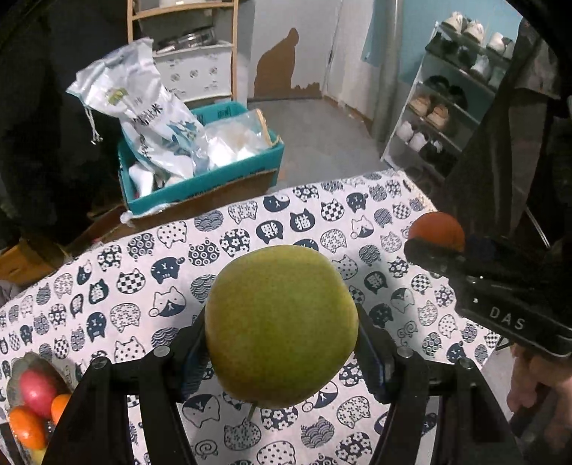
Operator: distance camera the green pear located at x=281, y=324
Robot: The depth is 7.2 centimeters.
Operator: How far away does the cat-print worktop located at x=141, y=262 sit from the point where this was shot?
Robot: The depth is 26.1 centimeters.
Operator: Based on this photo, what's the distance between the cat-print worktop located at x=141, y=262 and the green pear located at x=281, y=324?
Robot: approx 26.9 centimeters
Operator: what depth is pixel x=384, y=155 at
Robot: It's roughly 116.5 centimeters from the lens.
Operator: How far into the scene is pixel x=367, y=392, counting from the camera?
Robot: That's 21.8 centimeters.
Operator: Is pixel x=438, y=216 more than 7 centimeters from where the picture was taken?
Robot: yes
